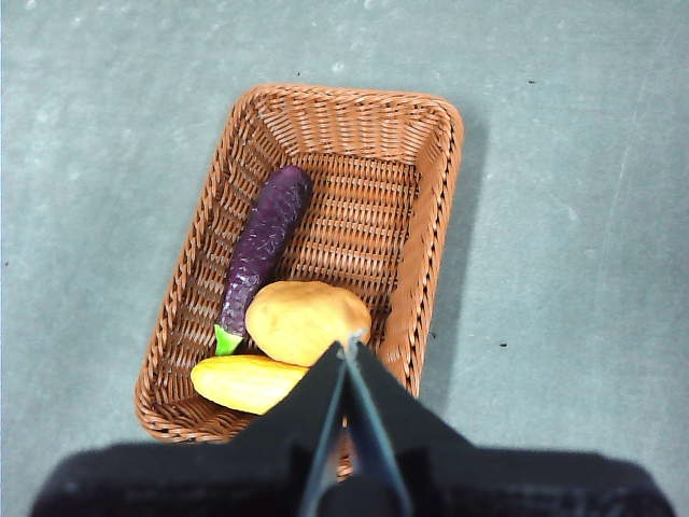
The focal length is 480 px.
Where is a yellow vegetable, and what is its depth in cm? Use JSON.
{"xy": [245, 381], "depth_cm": 33.8}
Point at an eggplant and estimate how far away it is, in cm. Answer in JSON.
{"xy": [261, 255], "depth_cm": 37.1}
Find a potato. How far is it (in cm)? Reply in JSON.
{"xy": [307, 321], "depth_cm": 32.5}
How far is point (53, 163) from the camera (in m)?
0.49
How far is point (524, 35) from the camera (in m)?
0.46
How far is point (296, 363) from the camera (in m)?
0.34
